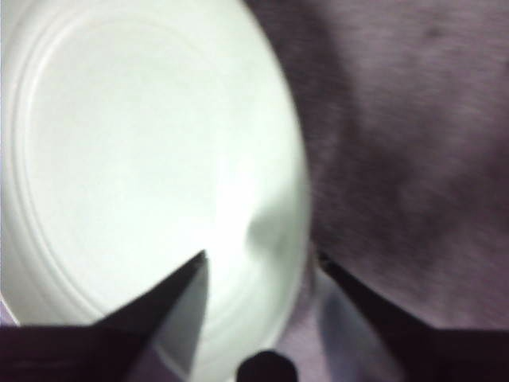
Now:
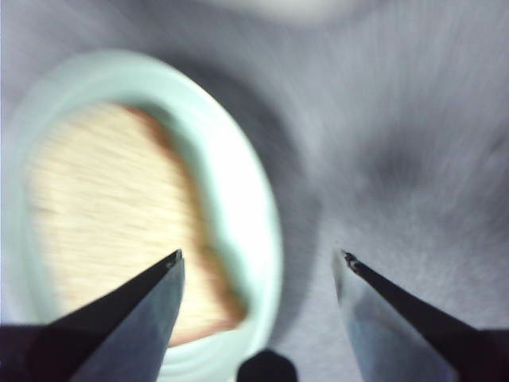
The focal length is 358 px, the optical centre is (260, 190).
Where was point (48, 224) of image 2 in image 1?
out of view
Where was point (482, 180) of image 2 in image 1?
[391, 84]
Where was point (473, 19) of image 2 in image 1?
out of view
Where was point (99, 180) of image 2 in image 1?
out of view
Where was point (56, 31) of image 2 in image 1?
out of view
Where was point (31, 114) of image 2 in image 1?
out of view
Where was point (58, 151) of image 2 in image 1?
out of view
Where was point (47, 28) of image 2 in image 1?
out of view
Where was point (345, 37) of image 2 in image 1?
out of view
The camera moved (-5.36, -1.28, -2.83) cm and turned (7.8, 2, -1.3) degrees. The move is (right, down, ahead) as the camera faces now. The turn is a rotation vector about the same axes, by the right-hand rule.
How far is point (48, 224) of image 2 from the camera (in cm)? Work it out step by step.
Same point in image 1: out of view, so can't triangulate
Depth by eye ≈ 23.9 cm
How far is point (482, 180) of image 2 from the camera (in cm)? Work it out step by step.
Same point in image 1: (391, 84)
Lens distortion: small
Without the rotation = (391, 84) rotated by (-7.8, -2, 1.3) degrees = (375, 139)
Shift in x = 375 - 482 = -107 px
Pixels from centre = 375 - 260 = 115 px
Depth = (focal length × move right - pixels from centre × move ahead) / shift = (358 × (-5.36) - 115 × (-2.83)) / (-107) = (-1918.88 - (-325.45)) / (-107) = -1593.43 / (-107) = 14.9 cm
